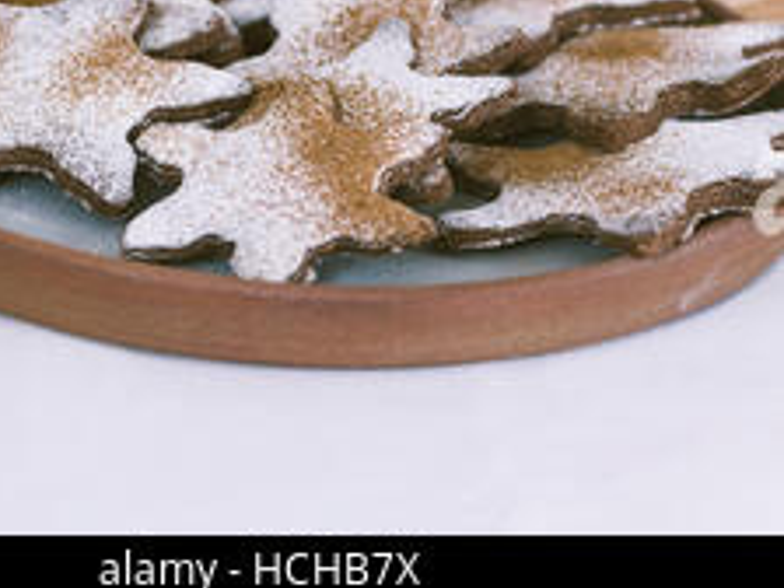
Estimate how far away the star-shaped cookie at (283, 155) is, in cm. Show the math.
Endpoints: (126, 253), (441, 126)
Actual size: about 6.9 cm
Size in pixels = sqrt((441 - 126)^2 + (253 - 126)^2) = 340 px
Focal length: about 3940 px
Distance from the camera = focal length * actual size / size in pixels = 3940 * 6.9 / 340 = 80.0 cm
